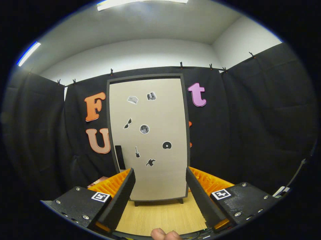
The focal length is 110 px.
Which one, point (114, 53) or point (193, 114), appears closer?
point (193, 114)

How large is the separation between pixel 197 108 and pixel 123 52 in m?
1.34

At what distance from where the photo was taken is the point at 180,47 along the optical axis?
129.7 cm

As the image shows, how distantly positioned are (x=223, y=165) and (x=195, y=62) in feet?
5.11

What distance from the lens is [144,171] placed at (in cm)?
47.6

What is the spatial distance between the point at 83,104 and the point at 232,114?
1640 millimetres

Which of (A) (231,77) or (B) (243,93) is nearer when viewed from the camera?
(B) (243,93)

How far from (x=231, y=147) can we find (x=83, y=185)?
1.78 meters

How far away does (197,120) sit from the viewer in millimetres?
1028

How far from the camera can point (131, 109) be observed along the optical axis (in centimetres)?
48.0

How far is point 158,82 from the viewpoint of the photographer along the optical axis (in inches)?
19.21

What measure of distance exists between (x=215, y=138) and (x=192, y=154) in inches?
12.05

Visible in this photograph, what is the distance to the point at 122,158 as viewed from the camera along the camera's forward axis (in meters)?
0.45

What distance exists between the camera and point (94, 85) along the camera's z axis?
100.3 cm

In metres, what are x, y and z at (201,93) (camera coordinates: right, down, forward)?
(0.425, -0.314, 1.047)

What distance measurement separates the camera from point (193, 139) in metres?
1.01

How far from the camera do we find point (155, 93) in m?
0.49

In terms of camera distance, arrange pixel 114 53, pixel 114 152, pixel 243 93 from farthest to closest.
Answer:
pixel 114 53 → pixel 243 93 → pixel 114 152

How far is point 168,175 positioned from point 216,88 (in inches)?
43.32

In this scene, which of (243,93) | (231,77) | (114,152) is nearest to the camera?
(114,152)

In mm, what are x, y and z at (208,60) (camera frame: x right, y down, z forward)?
(720, -1034, 1288)

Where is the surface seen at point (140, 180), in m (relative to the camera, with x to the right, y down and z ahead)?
(-0.105, 0.356, 0.477)
